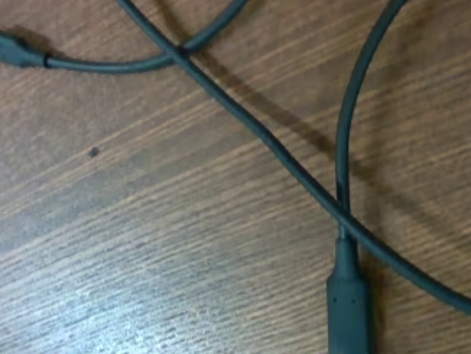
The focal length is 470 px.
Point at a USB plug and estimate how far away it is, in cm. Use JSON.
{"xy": [351, 344], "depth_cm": 14.3}
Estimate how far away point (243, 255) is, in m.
0.16
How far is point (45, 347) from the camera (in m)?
0.18
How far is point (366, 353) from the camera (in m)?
0.14
